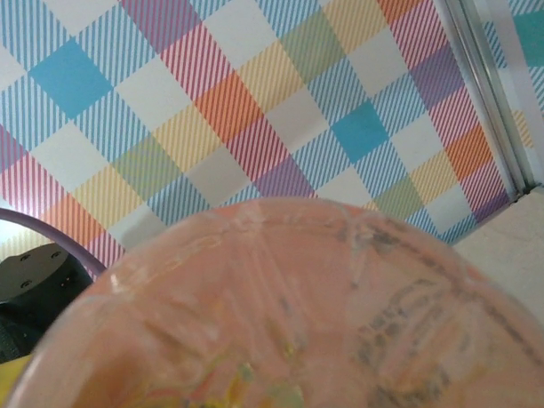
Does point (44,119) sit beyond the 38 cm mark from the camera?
Yes.

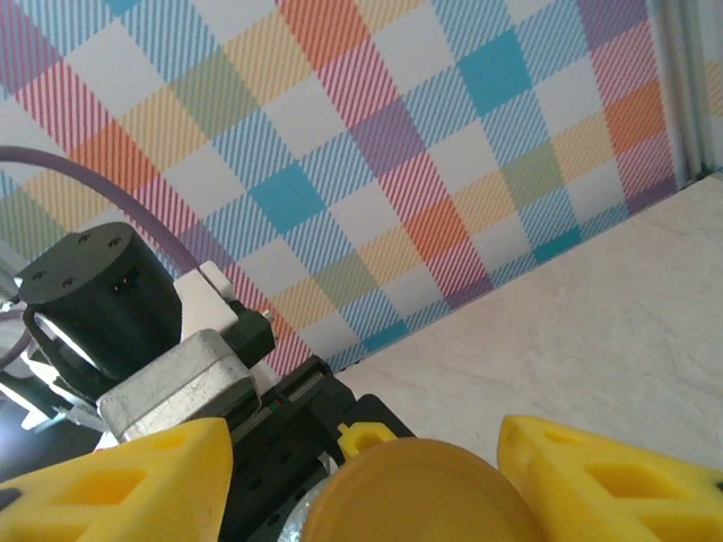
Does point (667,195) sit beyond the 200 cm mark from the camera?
No.

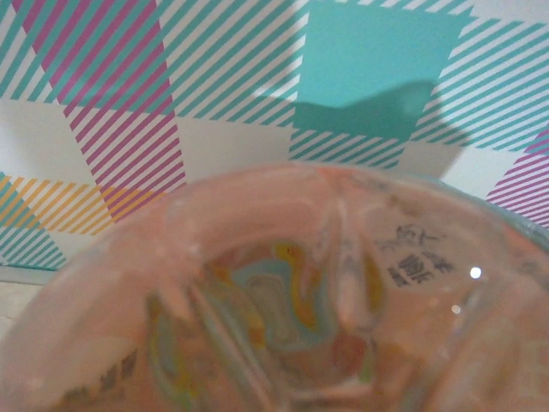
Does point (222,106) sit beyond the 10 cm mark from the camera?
Yes.

